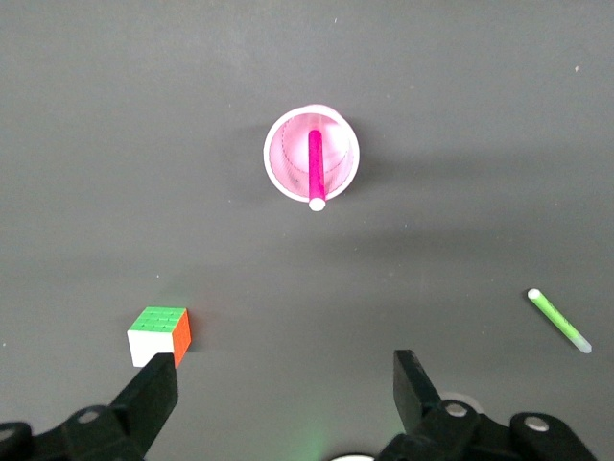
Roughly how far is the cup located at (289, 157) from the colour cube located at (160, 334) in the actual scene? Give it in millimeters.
around 284 mm
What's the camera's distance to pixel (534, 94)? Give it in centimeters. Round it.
around 40 cm
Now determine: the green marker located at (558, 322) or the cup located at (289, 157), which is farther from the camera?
the green marker
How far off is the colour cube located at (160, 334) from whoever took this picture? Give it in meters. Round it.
around 0.48 m
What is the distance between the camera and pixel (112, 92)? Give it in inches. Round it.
around 17 in
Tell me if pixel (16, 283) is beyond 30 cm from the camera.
yes
